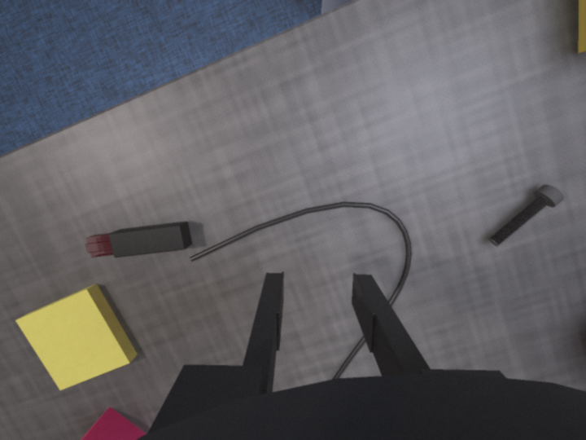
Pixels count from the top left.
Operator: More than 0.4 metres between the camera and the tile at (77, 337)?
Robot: no
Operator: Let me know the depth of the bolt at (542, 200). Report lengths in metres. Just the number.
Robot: 0.160
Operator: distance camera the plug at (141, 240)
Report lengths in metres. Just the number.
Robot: 0.171
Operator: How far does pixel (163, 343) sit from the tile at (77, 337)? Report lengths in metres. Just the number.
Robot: 0.050
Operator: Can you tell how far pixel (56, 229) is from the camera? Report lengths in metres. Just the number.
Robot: 0.185
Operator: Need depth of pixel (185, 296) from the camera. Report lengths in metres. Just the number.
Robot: 0.189
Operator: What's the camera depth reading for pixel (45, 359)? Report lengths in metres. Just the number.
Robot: 0.193
